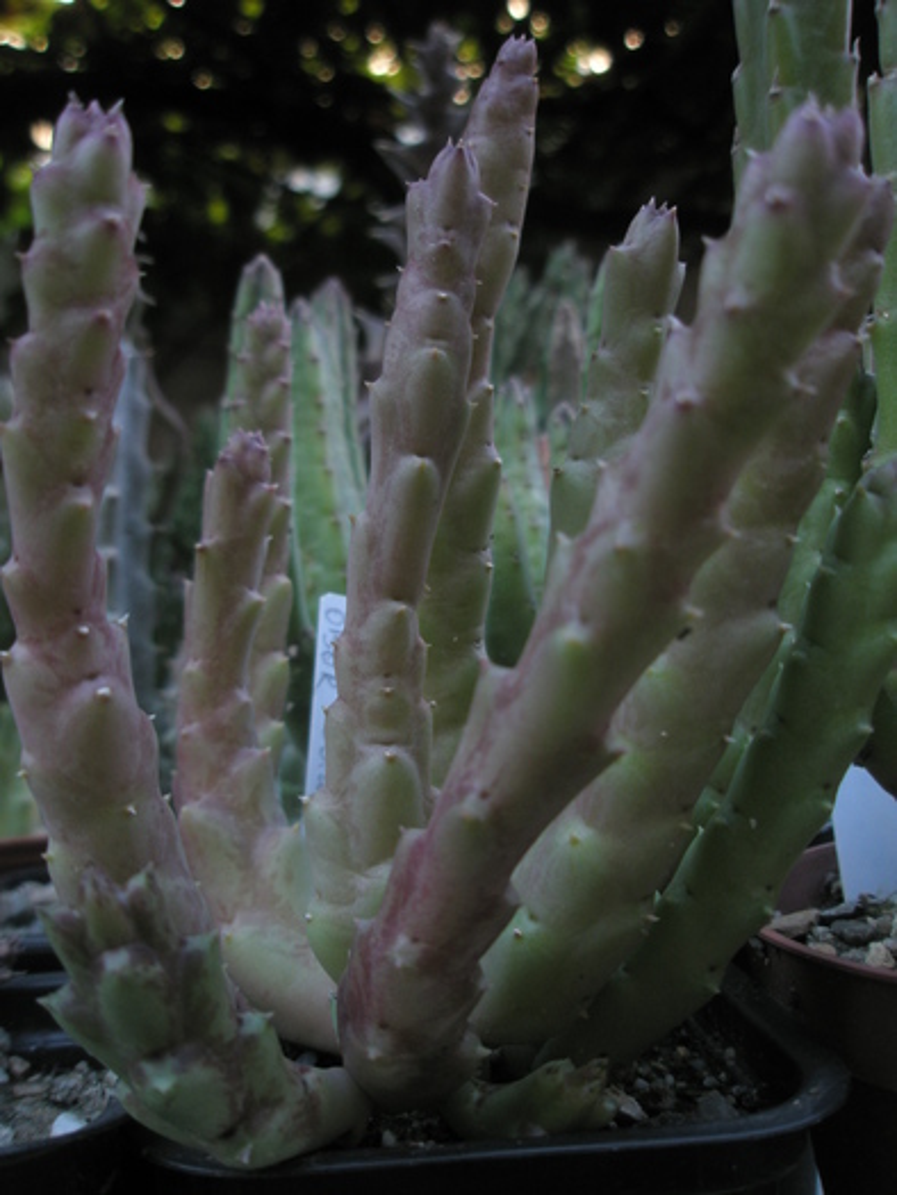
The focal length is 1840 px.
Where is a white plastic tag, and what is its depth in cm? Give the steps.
Pixel: (322, 683)
Opposite edges: (310, 793), (333, 595)
Apparent size = sqrt((333 - 310)^2 + (793 - 595)^2) = 199 px
True size: about 3.8 cm
Distance from the camera = focal length * true size / apparent size = 1840 * 3.8 / 199 = 35.1 cm
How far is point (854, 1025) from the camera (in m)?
0.298
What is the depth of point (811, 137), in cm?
22.4
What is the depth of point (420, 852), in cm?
24.9
